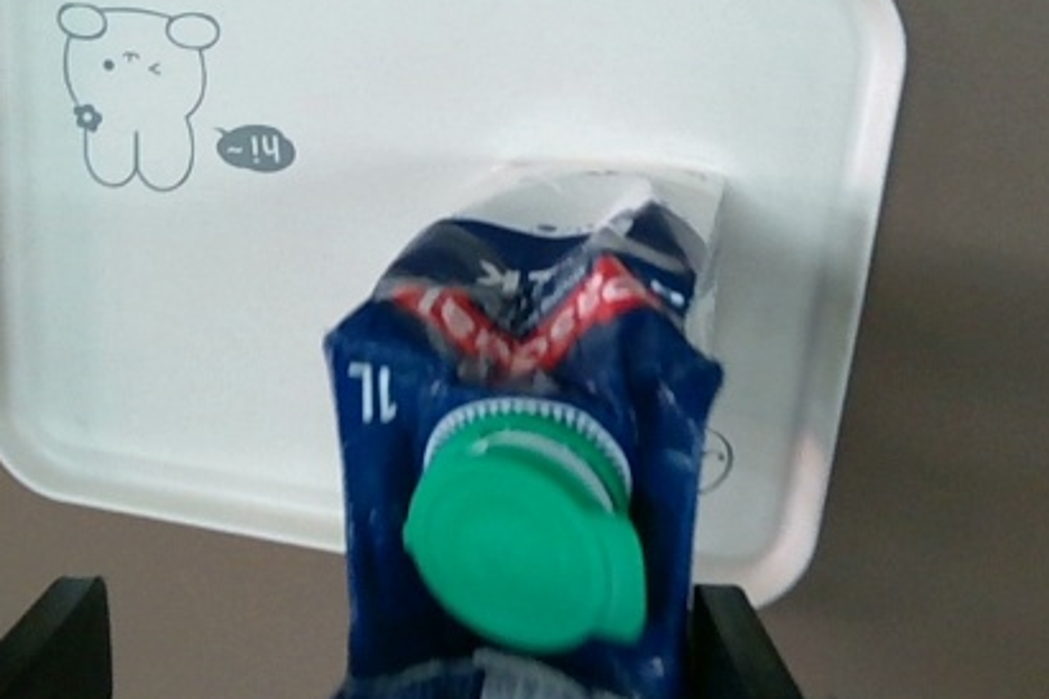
Which horizontal direction does the tray near (228,100) take toward the green cap near (516,534) in this image, right or left?
Answer:
right
Is the green cap near (516,534) narrow enough for a parallel gripper with a 6 cm stroke?
Answer:
Yes.
In camera depth, does carrying the tray near (228,100) to the green cap near (516,534) take it farther from the lens or closer to the lens?
Answer:
closer
